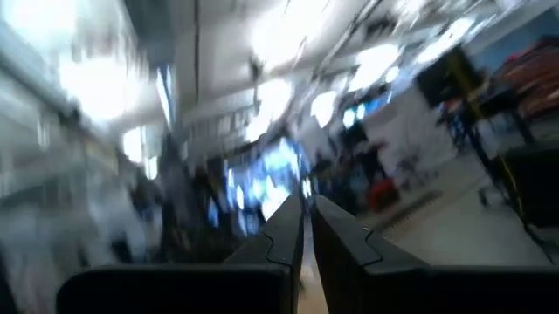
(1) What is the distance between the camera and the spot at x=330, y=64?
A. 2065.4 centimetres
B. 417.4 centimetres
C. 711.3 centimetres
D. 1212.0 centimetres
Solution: B
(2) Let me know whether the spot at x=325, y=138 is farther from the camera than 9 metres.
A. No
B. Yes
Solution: A
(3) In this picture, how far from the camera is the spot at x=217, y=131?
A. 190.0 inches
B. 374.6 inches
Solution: A
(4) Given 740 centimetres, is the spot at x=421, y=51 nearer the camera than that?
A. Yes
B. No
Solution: A
